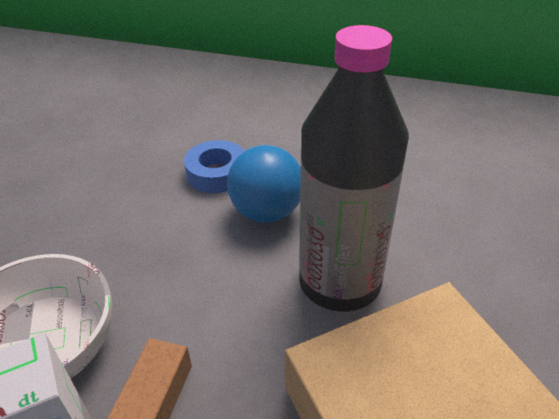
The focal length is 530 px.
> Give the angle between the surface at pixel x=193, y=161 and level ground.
1°
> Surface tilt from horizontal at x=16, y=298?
54°
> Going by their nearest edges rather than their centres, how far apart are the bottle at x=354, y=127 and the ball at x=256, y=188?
32 mm
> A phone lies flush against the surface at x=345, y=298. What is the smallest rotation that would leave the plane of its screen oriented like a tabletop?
89°
